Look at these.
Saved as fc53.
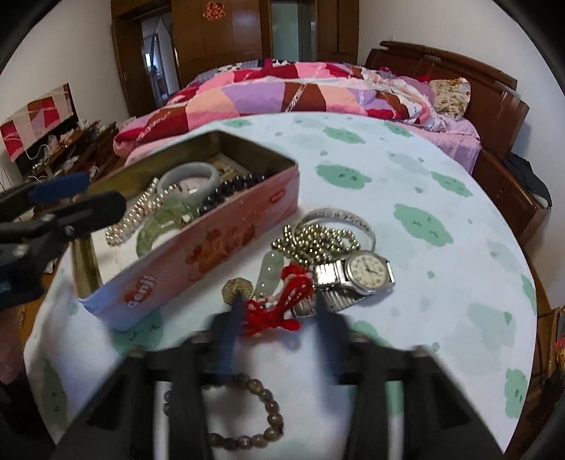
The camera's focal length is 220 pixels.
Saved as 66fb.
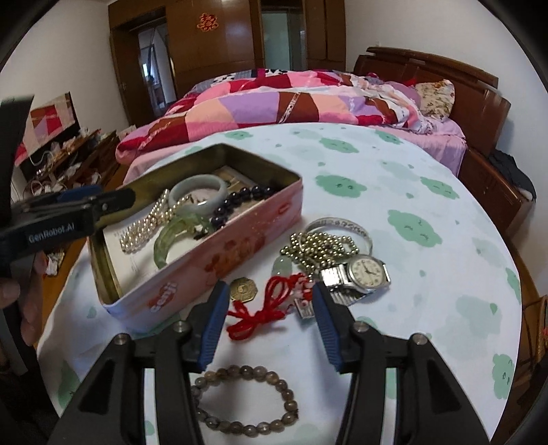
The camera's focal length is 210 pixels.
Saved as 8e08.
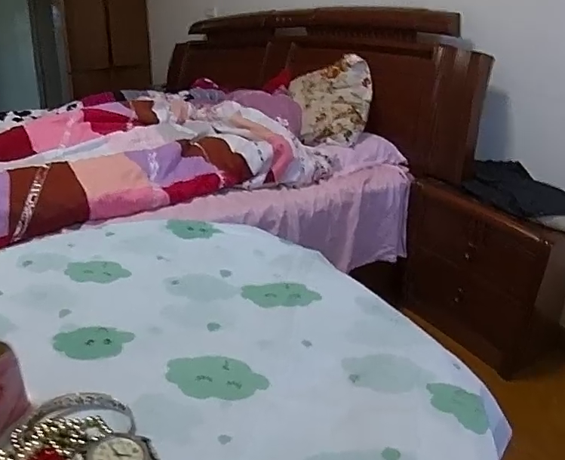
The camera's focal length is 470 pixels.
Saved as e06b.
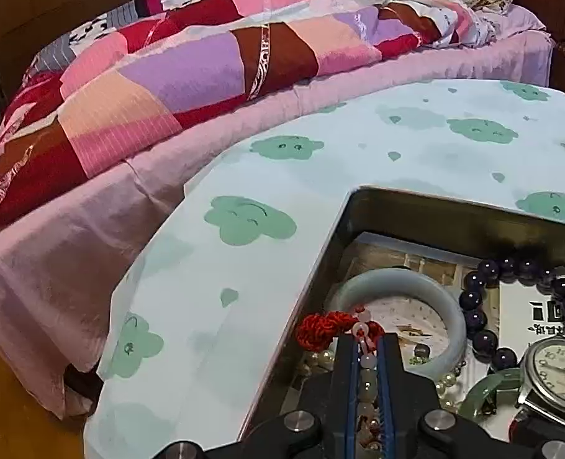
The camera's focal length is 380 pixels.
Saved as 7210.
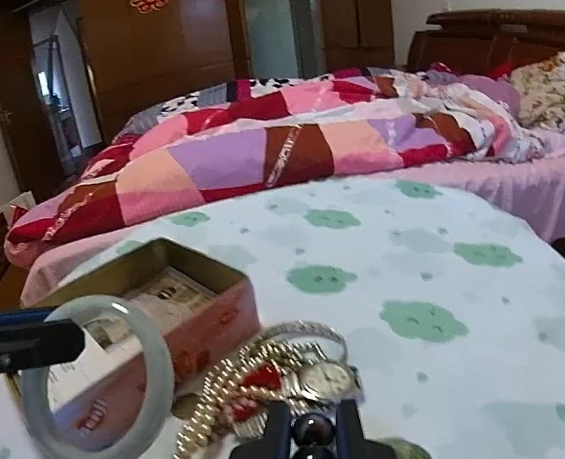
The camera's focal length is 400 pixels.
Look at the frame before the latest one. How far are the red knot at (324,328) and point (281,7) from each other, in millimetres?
I'd say 1101 mm.
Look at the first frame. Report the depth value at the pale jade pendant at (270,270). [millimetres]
Roughly 159 mm.
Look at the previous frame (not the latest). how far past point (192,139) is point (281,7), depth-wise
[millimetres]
Point (281,7) sits 277 mm further back.
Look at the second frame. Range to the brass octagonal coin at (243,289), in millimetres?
About 164 mm from the camera.
